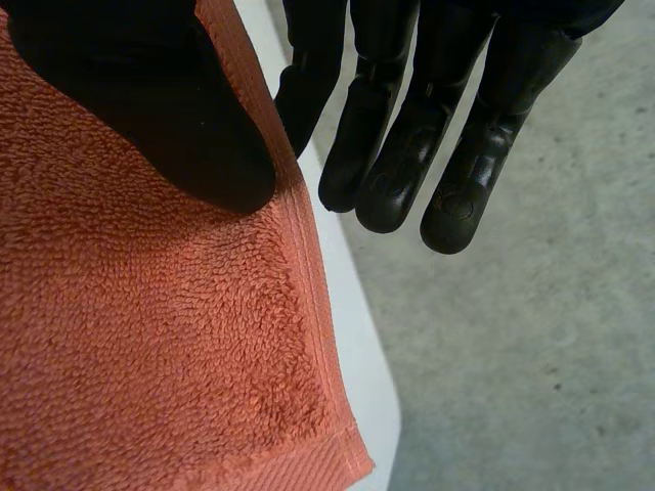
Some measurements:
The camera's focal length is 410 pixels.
Input: what's the real distance pixel 625,260 to pixel 608,94
Use centimeters. Just the number.
Output: 19
Input: what's the real distance pixel 340,227 to pixel 631,135
Use centimeters. Just the number.
Output: 35
Input: what's the real distance pixel 596,212 to pixel 429,430
Use centimeters. Just the number.
Output: 38
Input: I'd like to know how much farther pixel 429,430 is than pixel 631,135 from where the camera is. Use centimeters. Just the number.
Output: 15
Input: What depth would a depth sensor at the camera report for pixel 340,227 in centimeters? Just the number.
Output: 53
